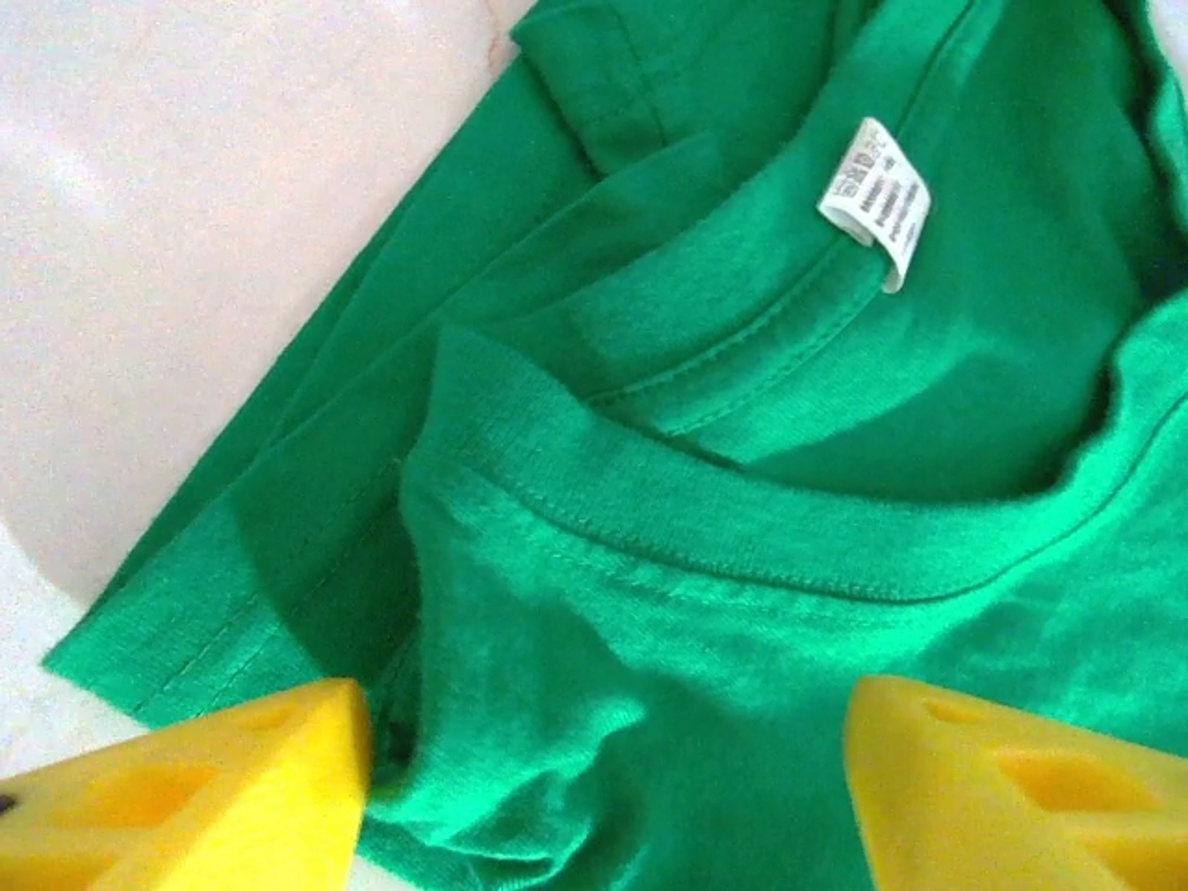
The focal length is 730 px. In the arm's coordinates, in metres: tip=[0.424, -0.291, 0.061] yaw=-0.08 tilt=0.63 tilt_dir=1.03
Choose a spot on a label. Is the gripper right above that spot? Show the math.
Label: pixel (875, 197)
Where the gripper would land: (562, 681)
Offset right in the picture ≈ 0.055 m
Offset up in the picture ≈ 0.082 m
Picture right, in the arm's axes = (cos(yaw), sin(yaw)) = (cos(-0.08), sin(-0.08)) = (0.997, -0.080)
Picture up, in the arm's axes = (-sin(yaw), cos(yaw)) = (0.080, 0.997)
Move = offset right × picture right + offset up × picture up = 0.055 × (0.997, -0.080) + 0.082 × (0.080, 0.997) = (0.061, 0.077) m
New position = tip + move = (0.424, -0.291) + (0.061, 0.077) = (0.485, -0.214) m
Length of the move = √(0.061² + 0.077²) = 0.098 m
Lined up (within 0.02 m)? 0.098 ≥ 0.02, so no
